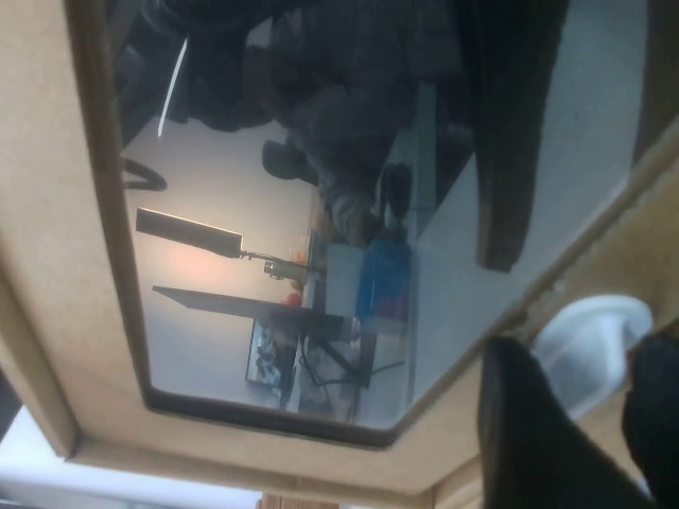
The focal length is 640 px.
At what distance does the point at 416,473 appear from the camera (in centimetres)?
21.0

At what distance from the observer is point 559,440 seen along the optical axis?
0.217ft

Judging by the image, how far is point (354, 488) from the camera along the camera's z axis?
0.734 ft

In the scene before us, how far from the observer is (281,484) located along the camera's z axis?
21.9 centimetres

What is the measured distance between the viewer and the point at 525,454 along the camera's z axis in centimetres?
6.0

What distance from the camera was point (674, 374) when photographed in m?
0.100

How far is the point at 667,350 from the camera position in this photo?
0.344 feet

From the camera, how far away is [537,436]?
0.068 meters
